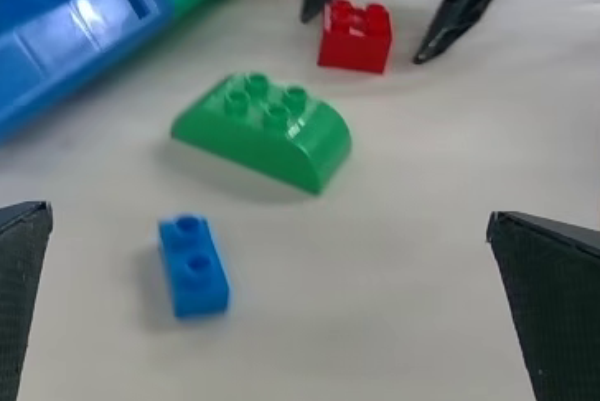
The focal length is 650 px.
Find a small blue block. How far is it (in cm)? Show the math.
Location: (200, 291)
Endpoints: (167, 272), (220, 260)
Apparent size = sqrt((220 - 167)^2 + (272 - 260)^2) = 54 px
Actual size: about 1.6 cm
Distance = focal length * actual size / apparent size = 650 * 1.6 / 54 = 19.3 cm
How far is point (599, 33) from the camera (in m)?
0.370
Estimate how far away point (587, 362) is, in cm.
7.5
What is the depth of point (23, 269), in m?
0.090
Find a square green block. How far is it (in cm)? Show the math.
Location: (266, 126)
Endpoints: (201, 98), (347, 156)
Apparent size = sqrt((347 - 201)^2 + (156 - 98)^2) = 157 px
Actual size: about 6.0 cm
Distance = focal length * actual size / apparent size = 650 * 6.0 / 157 = 24.8 cm
